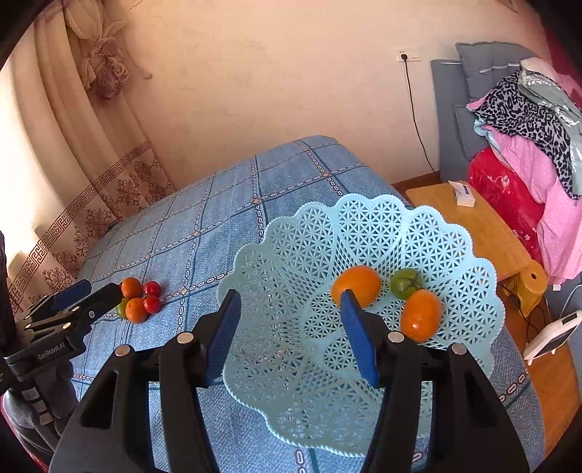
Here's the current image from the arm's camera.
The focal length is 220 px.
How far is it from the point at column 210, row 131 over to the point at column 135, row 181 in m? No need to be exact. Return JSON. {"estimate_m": 0.48}
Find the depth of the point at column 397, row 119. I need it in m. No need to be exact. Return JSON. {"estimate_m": 1.07}
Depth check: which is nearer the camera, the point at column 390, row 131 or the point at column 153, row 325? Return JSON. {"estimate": "point at column 153, row 325"}
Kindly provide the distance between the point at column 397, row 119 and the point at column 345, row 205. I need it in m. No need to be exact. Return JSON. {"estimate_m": 1.24}
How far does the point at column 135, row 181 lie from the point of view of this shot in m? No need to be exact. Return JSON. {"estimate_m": 0.94}
